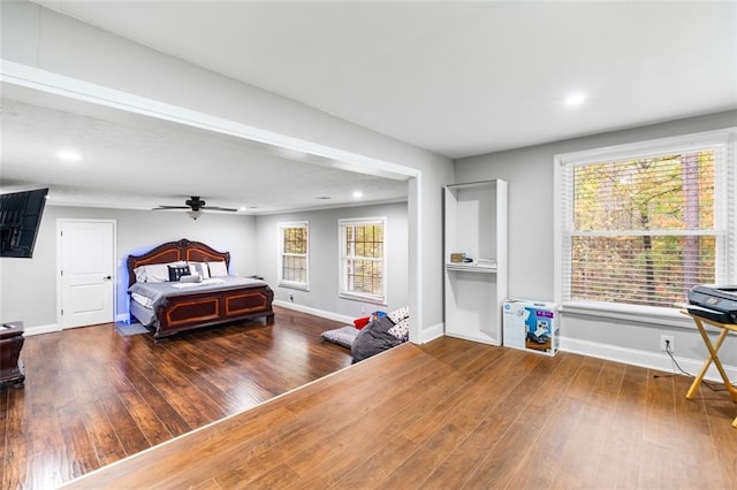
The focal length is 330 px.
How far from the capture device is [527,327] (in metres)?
3.53

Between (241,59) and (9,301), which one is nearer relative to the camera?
(241,59)

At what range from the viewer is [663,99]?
2.52 meters

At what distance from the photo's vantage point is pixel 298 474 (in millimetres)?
1720

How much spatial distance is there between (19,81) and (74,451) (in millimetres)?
2670

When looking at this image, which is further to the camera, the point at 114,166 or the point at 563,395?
the point at 114,166

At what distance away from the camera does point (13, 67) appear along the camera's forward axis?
1.36 metres

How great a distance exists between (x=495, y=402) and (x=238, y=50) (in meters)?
2.88

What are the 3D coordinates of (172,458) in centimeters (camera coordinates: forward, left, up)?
(183, 108, -118)

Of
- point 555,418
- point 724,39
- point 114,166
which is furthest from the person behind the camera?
point 114,166

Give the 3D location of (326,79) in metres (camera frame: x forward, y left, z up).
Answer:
(2.15, 0.27, 1.08)

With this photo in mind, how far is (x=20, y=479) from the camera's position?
221 centimetres

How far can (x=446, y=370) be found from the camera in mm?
3059

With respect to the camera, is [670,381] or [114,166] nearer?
[670,381]

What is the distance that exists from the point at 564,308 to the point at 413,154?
2.35 meters

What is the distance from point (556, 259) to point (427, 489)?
283 centimetres

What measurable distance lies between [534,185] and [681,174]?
3.99 ft

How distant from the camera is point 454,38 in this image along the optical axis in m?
1.72

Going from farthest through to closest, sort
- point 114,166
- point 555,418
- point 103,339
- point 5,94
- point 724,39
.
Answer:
point 103,339 > point 114,166 > point 555,418 > point 724,39 > point 5,94

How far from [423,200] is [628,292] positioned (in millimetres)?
2261

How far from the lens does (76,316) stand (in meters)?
6.58

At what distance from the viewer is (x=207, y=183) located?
183 inches

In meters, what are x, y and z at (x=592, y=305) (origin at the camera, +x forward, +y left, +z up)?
(3.41, -2.31, -0.62)
